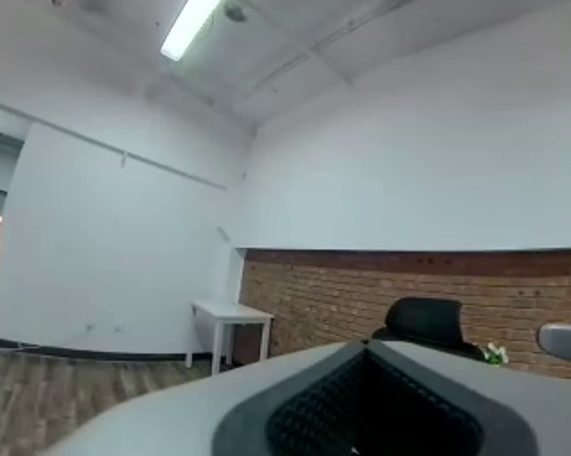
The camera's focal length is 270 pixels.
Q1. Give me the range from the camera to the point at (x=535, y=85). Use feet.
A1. around 3.3 feet

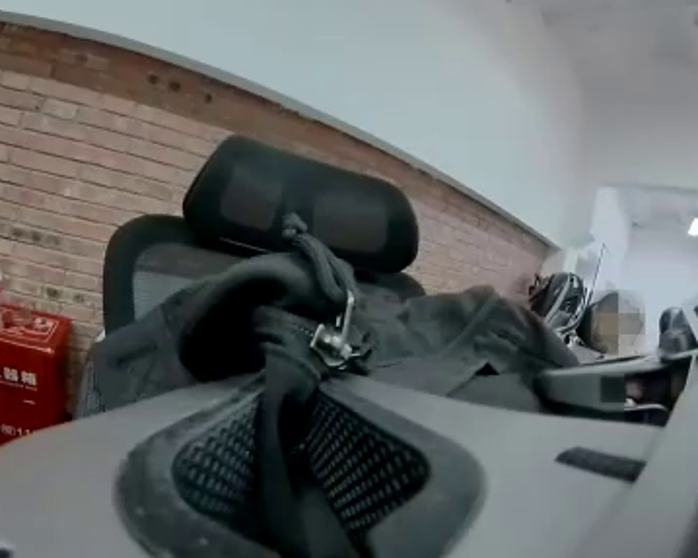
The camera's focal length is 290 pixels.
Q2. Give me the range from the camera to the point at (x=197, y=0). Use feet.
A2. around 1.7 feet

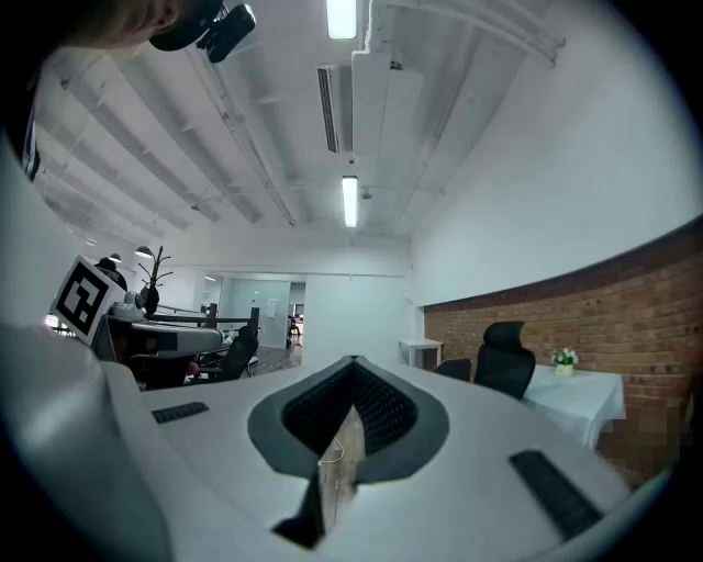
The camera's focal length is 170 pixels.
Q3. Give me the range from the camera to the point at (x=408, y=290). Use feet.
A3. around 11.5 feet

